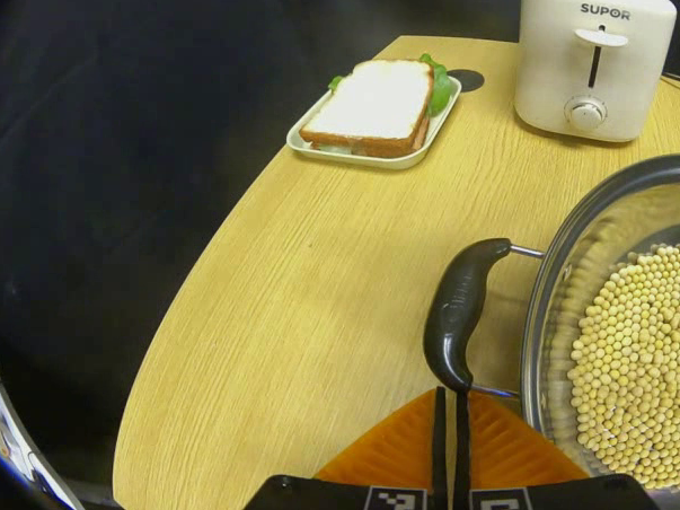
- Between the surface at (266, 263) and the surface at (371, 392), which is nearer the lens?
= surface at (371, 392)
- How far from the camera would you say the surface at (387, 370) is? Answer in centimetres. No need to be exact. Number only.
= 18
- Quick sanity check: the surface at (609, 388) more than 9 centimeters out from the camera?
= Yes.
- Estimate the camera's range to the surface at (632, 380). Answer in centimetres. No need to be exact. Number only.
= 13
